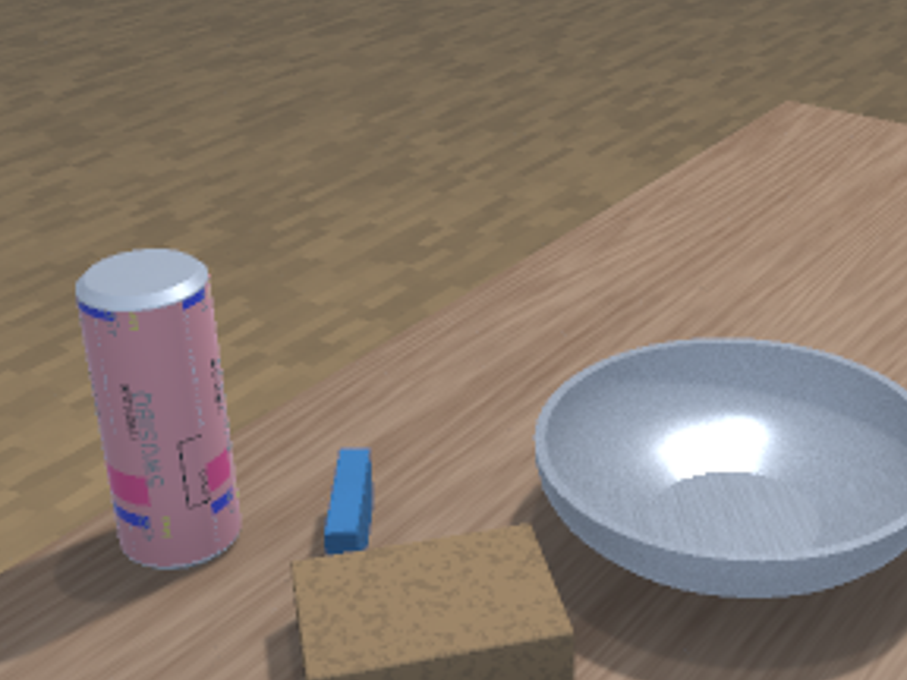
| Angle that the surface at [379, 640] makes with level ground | 0 degrees |
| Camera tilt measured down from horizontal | 28 degrees |
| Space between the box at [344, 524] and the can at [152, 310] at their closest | 0.044 meters |
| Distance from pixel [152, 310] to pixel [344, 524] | 0.121 meters |
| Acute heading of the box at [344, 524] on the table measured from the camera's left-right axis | 88 degrees |
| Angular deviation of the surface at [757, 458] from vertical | 70 degrees |
